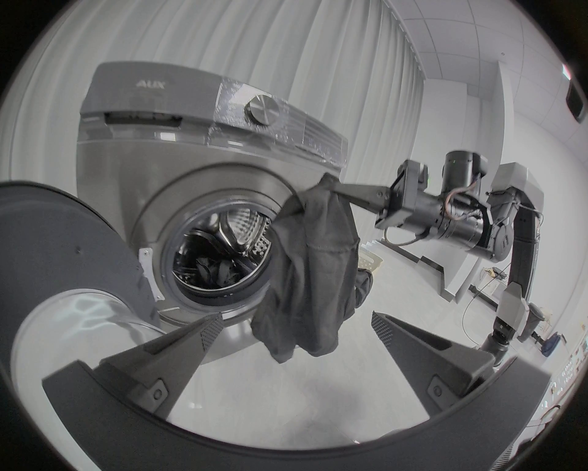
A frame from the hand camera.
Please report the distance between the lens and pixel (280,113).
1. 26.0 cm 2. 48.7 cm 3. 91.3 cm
1
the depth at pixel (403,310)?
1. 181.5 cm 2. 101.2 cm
2
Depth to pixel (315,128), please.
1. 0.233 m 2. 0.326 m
2
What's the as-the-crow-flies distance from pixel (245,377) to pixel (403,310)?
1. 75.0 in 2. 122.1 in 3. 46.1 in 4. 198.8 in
3
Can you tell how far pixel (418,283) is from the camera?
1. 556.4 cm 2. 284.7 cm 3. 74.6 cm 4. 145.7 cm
4
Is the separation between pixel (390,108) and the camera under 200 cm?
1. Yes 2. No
1
